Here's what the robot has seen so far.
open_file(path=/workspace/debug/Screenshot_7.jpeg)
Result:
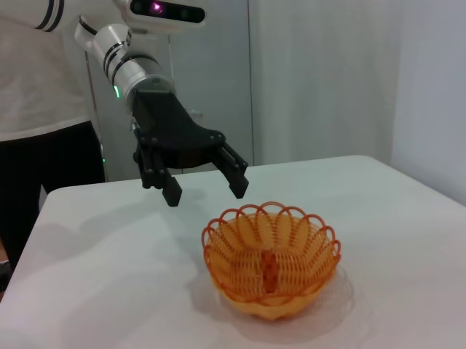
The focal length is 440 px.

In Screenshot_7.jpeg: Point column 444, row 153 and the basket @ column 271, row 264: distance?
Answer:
About 43.6 cm apart.
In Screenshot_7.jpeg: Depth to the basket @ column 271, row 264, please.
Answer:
It's roughly 47.4 cm from the lens.
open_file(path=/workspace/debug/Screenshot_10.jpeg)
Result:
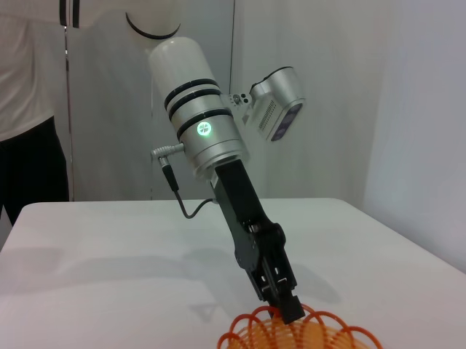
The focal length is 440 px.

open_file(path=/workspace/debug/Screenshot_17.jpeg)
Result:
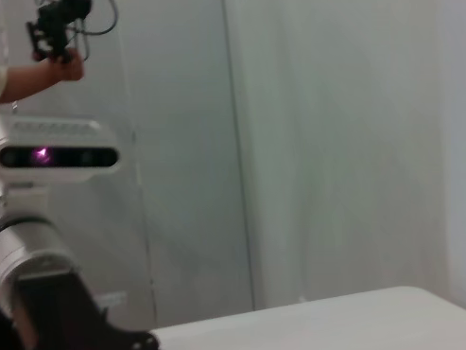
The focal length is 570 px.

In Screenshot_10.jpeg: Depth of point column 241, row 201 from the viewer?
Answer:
Somewhere near 38.2 cm.
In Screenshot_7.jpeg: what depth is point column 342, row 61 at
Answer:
About 108.7 cm.
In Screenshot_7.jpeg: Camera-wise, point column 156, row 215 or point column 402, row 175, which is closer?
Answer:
I'd say point column 156, row 215.
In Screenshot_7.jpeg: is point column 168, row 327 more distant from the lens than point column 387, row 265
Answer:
no
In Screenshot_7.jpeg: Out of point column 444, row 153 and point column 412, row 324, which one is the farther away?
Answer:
Point column 444, row 153 is further.
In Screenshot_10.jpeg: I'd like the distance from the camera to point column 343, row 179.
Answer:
102.8 cm, roughly.
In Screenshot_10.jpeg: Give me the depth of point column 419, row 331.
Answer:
It's about 48.6 cm away.
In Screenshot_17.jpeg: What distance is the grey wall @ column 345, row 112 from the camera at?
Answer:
109.2 cm, roughly.
